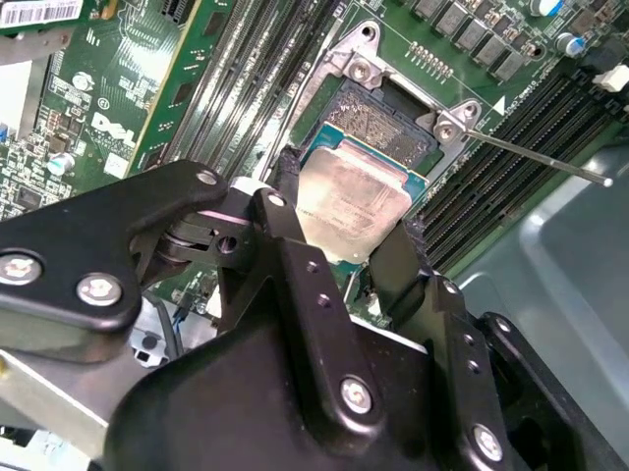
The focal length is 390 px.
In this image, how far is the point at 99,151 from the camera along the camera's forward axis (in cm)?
18.8

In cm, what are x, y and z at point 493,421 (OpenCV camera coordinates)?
(3.4, 3.5, 7.2)

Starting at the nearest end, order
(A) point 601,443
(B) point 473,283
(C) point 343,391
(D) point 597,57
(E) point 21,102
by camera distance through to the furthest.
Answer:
(C) point 343,391
(A) point 601,443
(D) point 597,57
(E) point 21,102
(B) point 473,283

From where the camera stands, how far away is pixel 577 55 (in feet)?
0.488

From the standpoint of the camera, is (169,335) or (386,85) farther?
(169,335)

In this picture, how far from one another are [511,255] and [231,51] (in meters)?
0.164

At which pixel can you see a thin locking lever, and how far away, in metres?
(541,158), 0.128 metres

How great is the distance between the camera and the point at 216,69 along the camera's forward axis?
0.526 feet

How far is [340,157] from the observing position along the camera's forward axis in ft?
0.437

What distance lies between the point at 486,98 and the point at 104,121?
0.563 feet

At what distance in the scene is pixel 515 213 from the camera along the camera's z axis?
197 millimetres

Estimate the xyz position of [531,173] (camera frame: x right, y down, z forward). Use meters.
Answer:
(0.103, -0.028, 0.182)

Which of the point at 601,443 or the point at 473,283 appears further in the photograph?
the point at 473,283

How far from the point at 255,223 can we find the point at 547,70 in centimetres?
14.1

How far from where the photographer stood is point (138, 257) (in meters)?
0.084

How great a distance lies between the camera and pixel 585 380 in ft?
0.456

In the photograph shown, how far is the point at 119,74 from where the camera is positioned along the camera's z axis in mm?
167

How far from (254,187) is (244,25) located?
0.075 metres

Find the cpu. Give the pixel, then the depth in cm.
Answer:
[359,191], 14.0 cm
